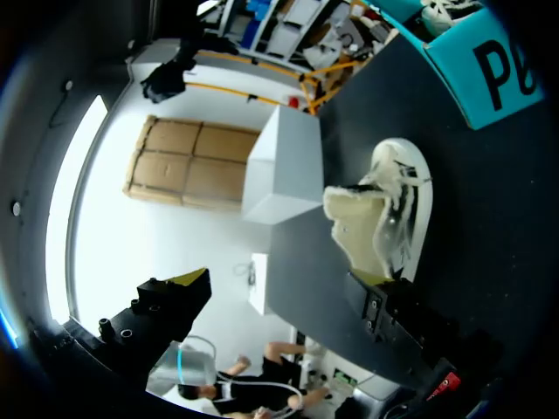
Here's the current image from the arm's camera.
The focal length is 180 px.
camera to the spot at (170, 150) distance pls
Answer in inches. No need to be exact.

~54 inches

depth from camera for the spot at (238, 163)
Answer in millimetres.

~1550 millimetres

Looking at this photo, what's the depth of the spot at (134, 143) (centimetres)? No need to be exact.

~136 centimetres

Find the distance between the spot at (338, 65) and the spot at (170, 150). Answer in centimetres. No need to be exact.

~186 centimetres

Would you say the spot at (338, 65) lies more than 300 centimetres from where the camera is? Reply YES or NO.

NO

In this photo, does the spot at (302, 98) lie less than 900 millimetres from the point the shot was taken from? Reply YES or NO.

NO

